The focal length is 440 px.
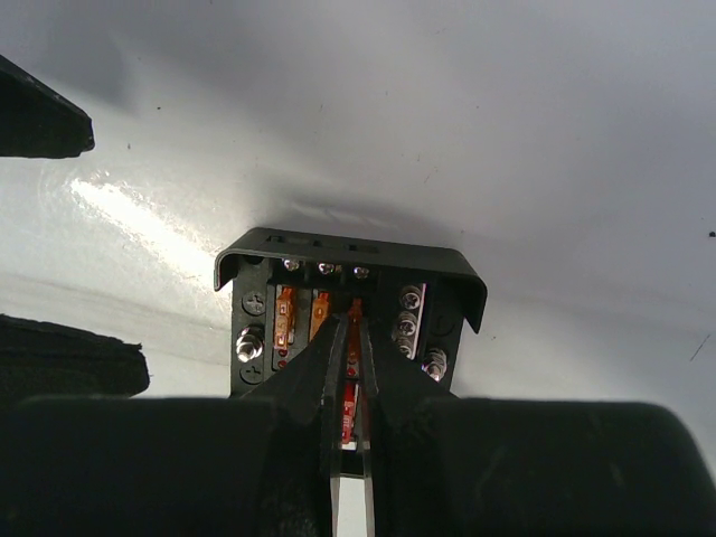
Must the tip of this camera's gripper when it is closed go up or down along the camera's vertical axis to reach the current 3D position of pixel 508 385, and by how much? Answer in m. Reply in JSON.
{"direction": "down", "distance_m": 0.030}

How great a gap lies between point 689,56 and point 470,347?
0.126 m

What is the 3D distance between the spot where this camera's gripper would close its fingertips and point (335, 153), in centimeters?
6.1

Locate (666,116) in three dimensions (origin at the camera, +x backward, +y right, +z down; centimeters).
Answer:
(-15.1, 10.6, -5.4)

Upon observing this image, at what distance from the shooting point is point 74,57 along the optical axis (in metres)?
0.149

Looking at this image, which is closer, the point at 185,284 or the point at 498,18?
the point at 498,18

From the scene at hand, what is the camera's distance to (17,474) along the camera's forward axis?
0.030 metres

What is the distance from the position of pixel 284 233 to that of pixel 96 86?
0.271ft

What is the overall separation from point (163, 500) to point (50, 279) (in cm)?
18.3

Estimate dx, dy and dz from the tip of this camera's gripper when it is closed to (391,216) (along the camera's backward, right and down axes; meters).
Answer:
(-0.015, 0.017, -0.038)

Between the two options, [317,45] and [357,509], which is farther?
[317,45]

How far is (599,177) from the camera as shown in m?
0.158

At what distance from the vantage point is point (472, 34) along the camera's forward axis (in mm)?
144

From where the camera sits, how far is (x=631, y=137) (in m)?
0.153

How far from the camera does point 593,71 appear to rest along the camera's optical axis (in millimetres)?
147

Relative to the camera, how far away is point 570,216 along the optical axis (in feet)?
0.533

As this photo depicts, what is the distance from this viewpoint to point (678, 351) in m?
0.179

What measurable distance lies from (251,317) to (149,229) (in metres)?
0.056

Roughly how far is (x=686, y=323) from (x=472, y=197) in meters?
0.103

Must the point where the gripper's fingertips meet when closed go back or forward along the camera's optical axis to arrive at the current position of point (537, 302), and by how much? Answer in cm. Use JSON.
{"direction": "forward", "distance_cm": 2.4}

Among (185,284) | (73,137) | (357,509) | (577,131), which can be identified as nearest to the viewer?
(357,509)

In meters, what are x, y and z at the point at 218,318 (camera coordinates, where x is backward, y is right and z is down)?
(-0.178, -0.058, 0.019)

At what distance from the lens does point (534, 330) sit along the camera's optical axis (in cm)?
17.7

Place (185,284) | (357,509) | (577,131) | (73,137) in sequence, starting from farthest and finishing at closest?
(185,284), (577,131), (73,137), (357,509)

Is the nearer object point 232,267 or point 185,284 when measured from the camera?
point 232,267

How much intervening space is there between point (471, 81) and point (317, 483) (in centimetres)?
13.5

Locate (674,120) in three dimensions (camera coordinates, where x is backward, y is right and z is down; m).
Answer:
(-0.151, 0.109, -0.053)
